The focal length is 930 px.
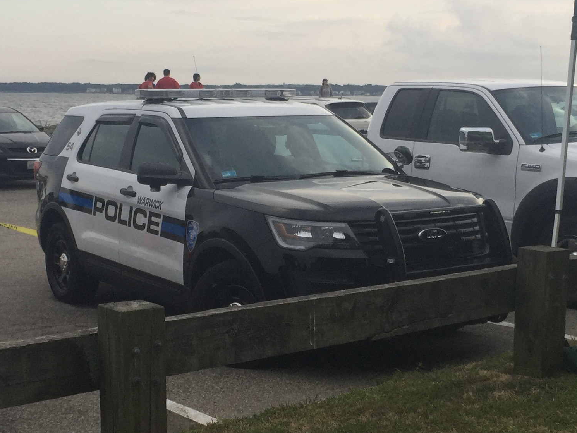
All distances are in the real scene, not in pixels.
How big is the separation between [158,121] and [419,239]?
2349mm

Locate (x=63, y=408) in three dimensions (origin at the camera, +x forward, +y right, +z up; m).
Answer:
(5.24, -1.28, -1.09)

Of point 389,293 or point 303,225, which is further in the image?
point 303,225

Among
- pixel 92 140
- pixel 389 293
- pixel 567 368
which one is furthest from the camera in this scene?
pixel 92 140

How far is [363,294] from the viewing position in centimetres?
410

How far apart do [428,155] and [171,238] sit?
3.57 meters

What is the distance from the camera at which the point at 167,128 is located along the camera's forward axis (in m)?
6.78

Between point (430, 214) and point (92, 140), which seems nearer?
point (430, 214)

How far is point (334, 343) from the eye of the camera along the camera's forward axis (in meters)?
3.99

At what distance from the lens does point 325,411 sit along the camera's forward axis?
15.0 feet

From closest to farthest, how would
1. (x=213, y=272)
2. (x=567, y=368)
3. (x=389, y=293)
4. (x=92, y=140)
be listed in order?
(x=389, y=293)
(x=567, y=368)
(x=213, y=272)
(x=92, y=140)

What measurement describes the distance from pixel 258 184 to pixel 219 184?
264 millimetres

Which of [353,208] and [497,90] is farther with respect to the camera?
[497,90]

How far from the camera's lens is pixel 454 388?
4.85m

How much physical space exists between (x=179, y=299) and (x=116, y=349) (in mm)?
3291

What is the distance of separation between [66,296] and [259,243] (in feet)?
10.3

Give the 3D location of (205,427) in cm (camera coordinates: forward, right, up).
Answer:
(443, -40, -101)

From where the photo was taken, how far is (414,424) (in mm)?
4282

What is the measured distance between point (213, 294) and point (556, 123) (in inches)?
164

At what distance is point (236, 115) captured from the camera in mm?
6896

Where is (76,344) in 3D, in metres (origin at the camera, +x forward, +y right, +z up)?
(3.11, -0.71, -0.43)

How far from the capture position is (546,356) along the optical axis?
4.82 meters

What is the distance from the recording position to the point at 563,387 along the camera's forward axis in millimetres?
4726
